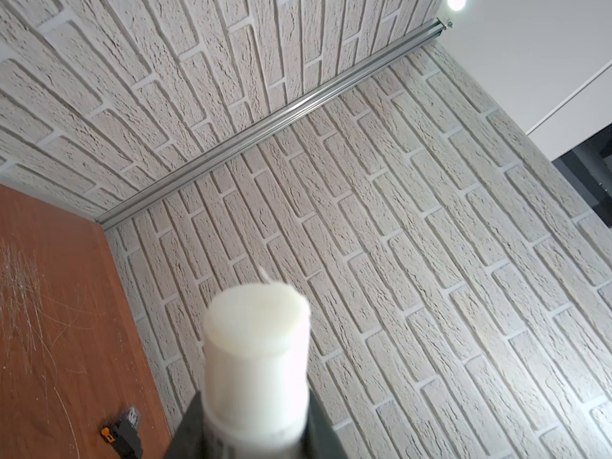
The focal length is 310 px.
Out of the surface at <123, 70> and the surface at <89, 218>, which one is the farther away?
The surface at <89, 218>.

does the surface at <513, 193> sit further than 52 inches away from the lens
No.

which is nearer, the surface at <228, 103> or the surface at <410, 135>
The surface at <228, 103>.

